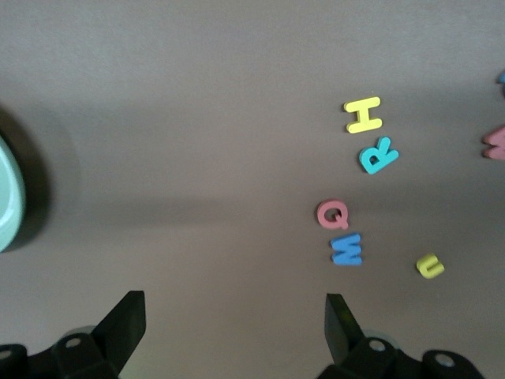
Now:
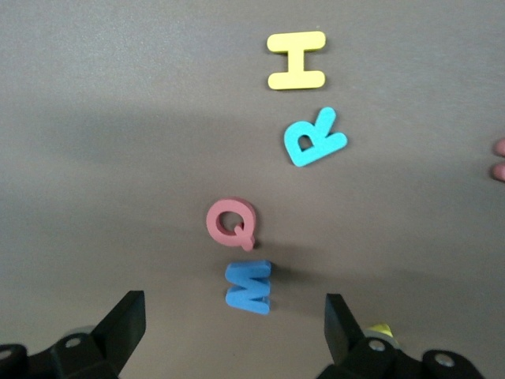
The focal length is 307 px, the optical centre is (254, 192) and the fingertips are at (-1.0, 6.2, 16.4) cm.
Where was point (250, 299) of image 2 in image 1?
[349, 257]
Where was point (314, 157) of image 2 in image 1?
[380, 167]
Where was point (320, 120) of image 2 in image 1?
[382, 145]
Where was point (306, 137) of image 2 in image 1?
[374, 156]
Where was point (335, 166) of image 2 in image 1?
[393, 170]
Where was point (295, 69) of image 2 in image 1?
[364, 120]
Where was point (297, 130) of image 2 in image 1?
[368, 153]
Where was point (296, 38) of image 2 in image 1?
[363, 102]
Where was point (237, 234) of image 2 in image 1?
[337, 221]
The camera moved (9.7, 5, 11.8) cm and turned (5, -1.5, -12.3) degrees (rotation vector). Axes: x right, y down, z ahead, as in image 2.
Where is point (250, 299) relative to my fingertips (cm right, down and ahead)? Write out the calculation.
Same point in image 1: (349, 257)
Lens distortion: small
Without the rotation = (349, 257) rotated by (-5, 1.5, 12.3) degrees = (341, 307)
Parallax in x = 341 − 250 = 91 px
Pixels from centre = 341 − 254 = 87 px
Depth = (focal length × move right − pixels from centre × move ahead) ÷ parallax = (307 × 9.7 − 87 × 11.8) ÷ 91 = (2977.9 − 1026.6) ÷ 91 = 1951.3 ÷ 91 = 21.4 cm
Right of the camera = (x − centre x) × depth ÷ focal length = (250 − 254) × 21.4 ÷ 307 = -0.3 cm
Down from the camera = (y − centre y) × depth ÷ focal length = (299 − 192) × 21.4 ÷ 307 = 7.5 cm
Offset = (right, down, depth) − fingertips = (-0.3, 7.5, 21.4) − (-1.0, 6.2, 16.4) = (0.7, 1.3, 5.0) cm
Would closing now pinch that exact spot? no
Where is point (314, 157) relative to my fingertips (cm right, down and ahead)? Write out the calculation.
Same point in image 1: (380, 167)
Lens distortion: small
Without the rotation = (380, 167) rotated by (-5, 1.5, 12.3) degrees = (389, 222)
Parallax in x = 389 − 314 = 75 px
Pixels from centre = 389 − 254 = 135 px
Depth = (focal length × move right − pixels from centre × move ahead) ÷ parallax = (307 × 9.7 − 135 × 11.8) ÷ 75 = (2977.9 − 1593) ÷ 75 = 1384.9 ÷ 75 = 18.5 cm
Right of the camera = (x − centre x) × depth ÷ focal length = (314 − 254) × 18.5 ÷ 307 = 3.6 cm
Down from the camera = (y − centre y) × depth ÷ focal length = (157 − 192) × 18.5 ÷ 307 = -2.1 cm
Offset = (right, down, depth) − fingertips = (3.6, -2.1, 18.5) − (-1.0, 6.2, 16.4) = (4.6, -8.3, 2.1) cm
Would closing now pinch that exact spot? no
